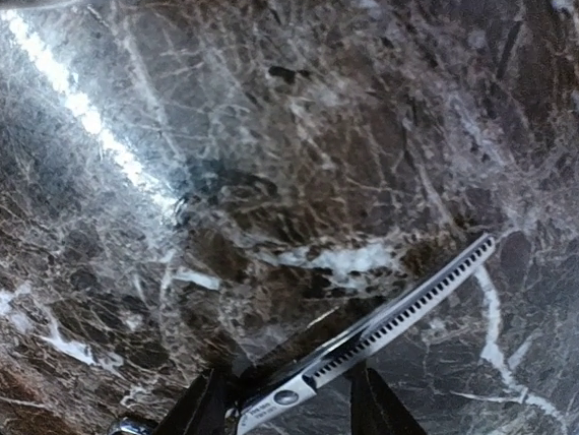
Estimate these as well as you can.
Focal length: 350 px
Query: Quick one: pixel (178, 359) nearer the lens than pixel (560, 117)? Return JSON.
Result: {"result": false}
Query: Please identify which of pixel (351, 336) and pixel (194, 21) is nearest the camera. Return JSON.
Result: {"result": "pixel (194, 21)"}
Query: Depth of pixel (535, 267) from the viewer? Use cm. No need to be exact. Return JSON.
Result: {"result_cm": 9}
Query: Can you tell how far pixel (30, 350) is from the camera? Use cm. No need to be exact. Return JSON.
Result: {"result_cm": 9}
Query: Between pixel (535, 267) and pixel (351, 336), what's the distance? Use cm. No need to be exact. Return JSON.
Result: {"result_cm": 6}
Query: how about pixel (549, 161), is it farther than 14 centimeters from the camera
Return JSON.
Result: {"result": false}
